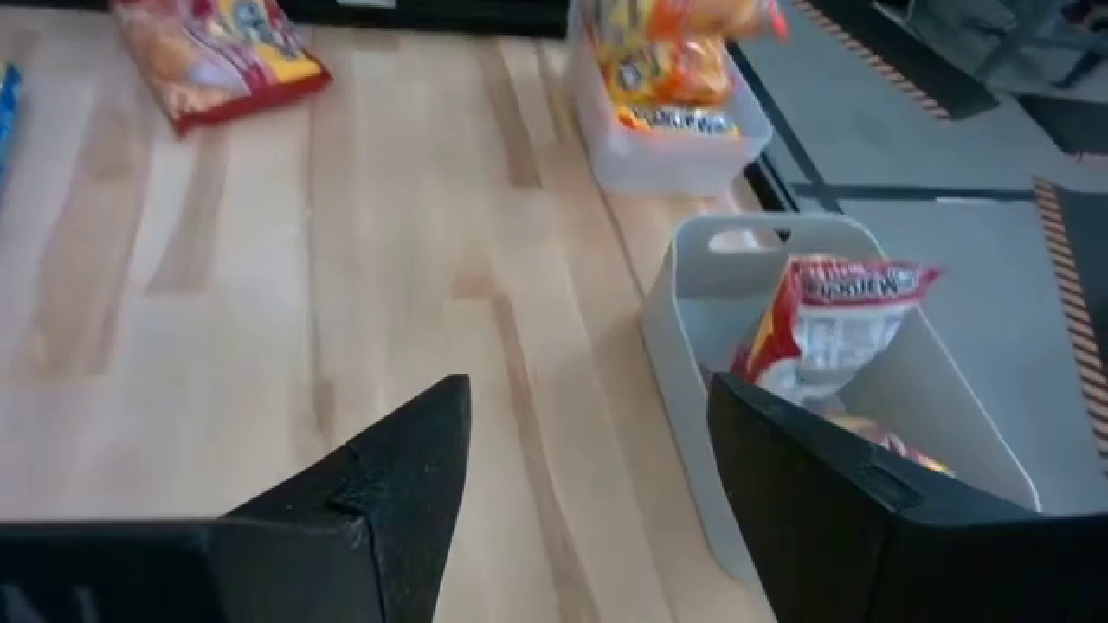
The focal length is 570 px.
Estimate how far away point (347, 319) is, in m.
0.33
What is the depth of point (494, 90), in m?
0.49
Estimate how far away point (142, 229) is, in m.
0.34
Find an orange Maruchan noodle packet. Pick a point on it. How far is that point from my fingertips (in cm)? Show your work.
Where the fingertips would meet: at (606, 407), depth ≈ 10.9 cm
Orange Maruchan noodle packet: at (667, 71), depth ≈ 39.6 cm
Forward = object depth - fingertip depth = 39.6 - 10.9 = 28.7 cm
Right of the fingertips ≈ 7.1 cm
Down from the fingertips ≈ -18.6 cm
Straight-line distance = √(forward² + right² + down²) = √(28.7² + 7.1² + (-18.6)²) = 34.9 cm
